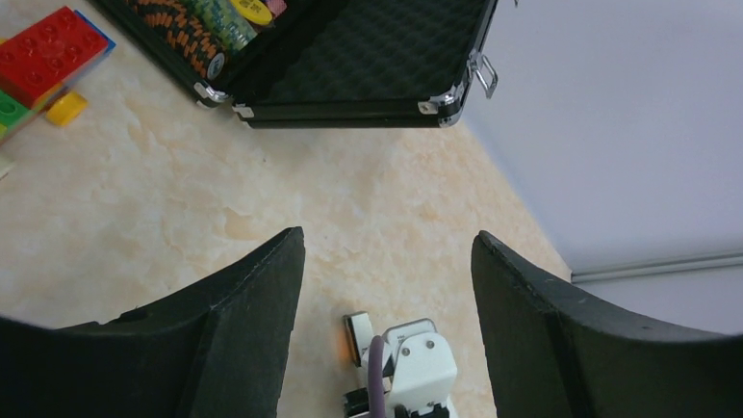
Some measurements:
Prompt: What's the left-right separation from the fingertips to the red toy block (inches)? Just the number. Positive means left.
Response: 8.3

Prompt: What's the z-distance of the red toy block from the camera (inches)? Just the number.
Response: 9.8

